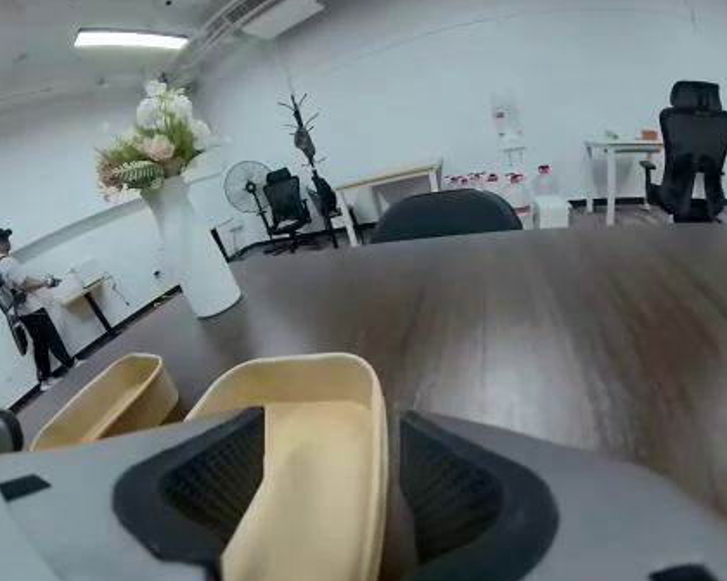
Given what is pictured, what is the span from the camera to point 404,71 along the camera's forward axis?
2.290 metres

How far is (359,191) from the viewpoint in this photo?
10.338ft

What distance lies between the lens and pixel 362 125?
2.725 metres

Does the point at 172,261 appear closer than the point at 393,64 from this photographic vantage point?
Yes

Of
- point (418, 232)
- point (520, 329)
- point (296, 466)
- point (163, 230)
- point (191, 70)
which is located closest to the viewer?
point (296, 466)

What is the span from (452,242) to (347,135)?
302.6 centimetres

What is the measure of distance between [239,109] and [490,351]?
4.292 meters

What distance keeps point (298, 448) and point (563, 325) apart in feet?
0.768

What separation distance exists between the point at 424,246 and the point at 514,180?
7.116ft

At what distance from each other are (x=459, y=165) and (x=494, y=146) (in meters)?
0.407

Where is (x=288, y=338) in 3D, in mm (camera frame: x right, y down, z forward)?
(-86, 56, 292)

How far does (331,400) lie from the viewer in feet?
0.616

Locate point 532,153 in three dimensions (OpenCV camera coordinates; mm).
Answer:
(1718, -1348, 2245)

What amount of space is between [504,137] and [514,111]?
28.1 cm

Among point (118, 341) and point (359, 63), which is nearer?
point (118, 341)

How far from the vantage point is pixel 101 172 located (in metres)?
0.229

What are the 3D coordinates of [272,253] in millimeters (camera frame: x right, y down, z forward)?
(-1260, -518, 3468)

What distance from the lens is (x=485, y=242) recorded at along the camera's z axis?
0.390 metres

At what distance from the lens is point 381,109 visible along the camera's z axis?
101.25 inches

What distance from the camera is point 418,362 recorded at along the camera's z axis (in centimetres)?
21.5

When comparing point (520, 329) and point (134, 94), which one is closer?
point (520, 329)

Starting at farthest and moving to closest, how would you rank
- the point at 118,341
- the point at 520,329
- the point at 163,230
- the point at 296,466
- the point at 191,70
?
the point at 191,70 → the point at 118,341 → the point at 163,230 → the point at 520,329 → the point at 296,466

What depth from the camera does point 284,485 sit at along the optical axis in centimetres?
13.6
